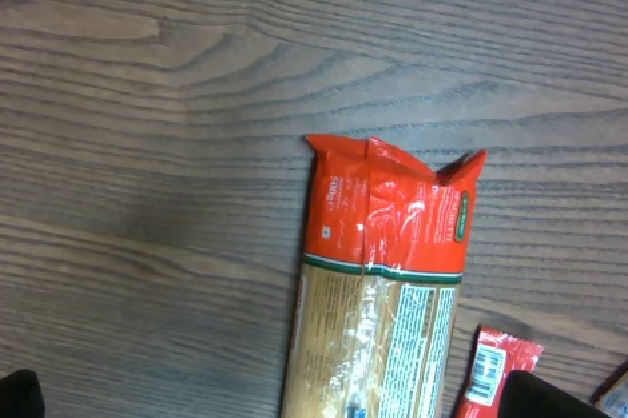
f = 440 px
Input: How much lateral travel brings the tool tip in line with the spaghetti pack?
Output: Right 5.6cm
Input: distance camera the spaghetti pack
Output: Approx. 21.5cm
